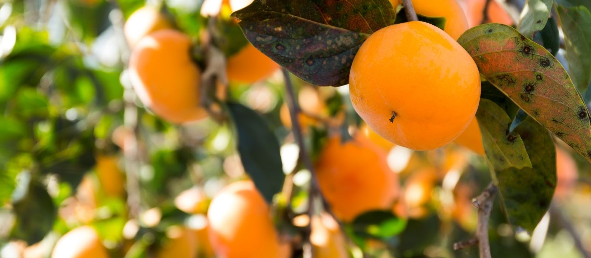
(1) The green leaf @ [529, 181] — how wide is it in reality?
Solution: 4.0 cm
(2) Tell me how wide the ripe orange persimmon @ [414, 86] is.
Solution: 6.8 cm
